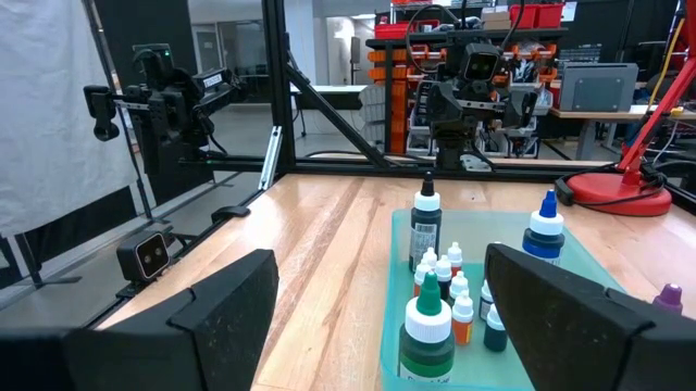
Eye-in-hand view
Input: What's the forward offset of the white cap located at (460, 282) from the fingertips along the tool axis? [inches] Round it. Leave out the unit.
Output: 7
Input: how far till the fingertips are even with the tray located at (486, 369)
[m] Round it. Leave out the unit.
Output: 0.12
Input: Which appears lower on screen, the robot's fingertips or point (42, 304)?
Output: Point (42, 304)
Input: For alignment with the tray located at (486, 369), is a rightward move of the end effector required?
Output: Yes
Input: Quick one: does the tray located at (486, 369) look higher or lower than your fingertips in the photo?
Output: Lower
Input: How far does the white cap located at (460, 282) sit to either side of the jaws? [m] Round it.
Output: 0.09 right
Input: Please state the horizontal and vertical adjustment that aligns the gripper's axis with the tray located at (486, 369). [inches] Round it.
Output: 4 right, 7 down
